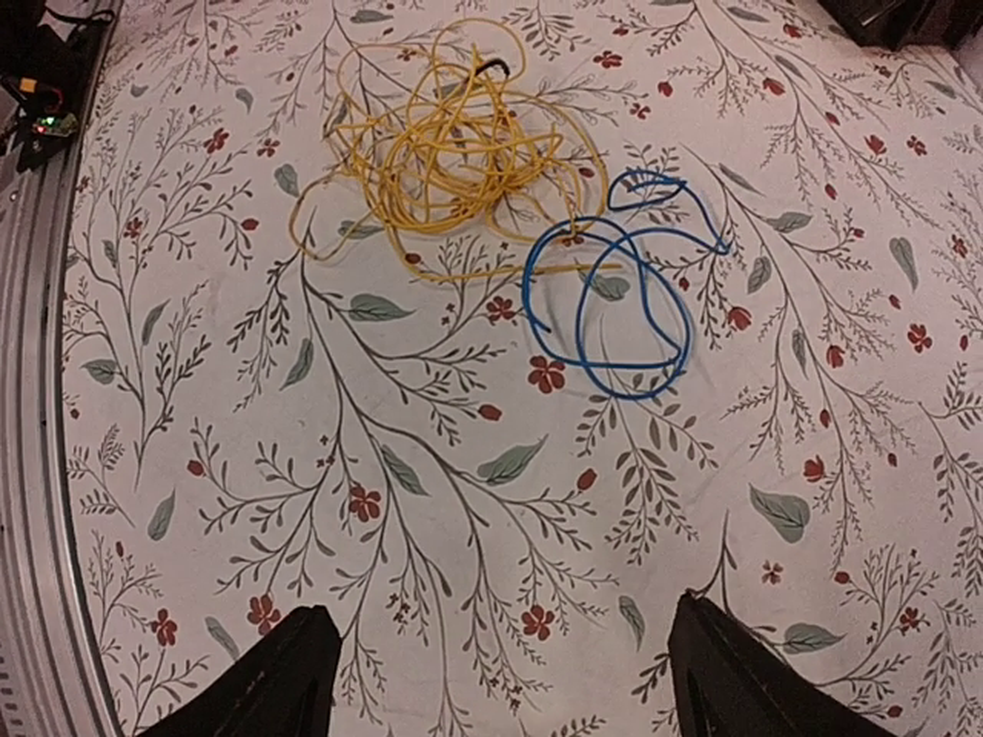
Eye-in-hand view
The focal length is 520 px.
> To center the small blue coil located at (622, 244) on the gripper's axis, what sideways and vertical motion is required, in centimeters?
You'd move 6.0 cm right and 3.7 cm up.
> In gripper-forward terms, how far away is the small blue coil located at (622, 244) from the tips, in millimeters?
Looks like 176 mm.
